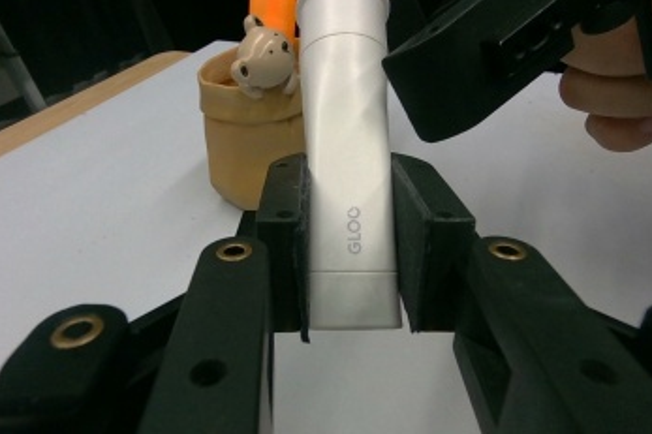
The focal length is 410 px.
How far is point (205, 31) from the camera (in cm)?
117.1
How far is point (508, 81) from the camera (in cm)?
9.3
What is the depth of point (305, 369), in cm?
16.8
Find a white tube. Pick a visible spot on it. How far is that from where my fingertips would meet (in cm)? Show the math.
Where the fingertips would meet: at (356, 216), depth: about 11.2 cm
White tube: at (348, 170), depth: about 8.6 cm
Forward = object depth - fingertip depth = 8.6 - 11.2 = -2.6 cm
Right of the fingertips: about -0.4 cm
Down from the fingertips: about -1.0 cm
Straight-line distance = sqrt(forward^2 + right^2 + down^2) = sqrt((-2.6)^2 + (-0.4)^2 + (-1.0)^2) = 2.8 cm
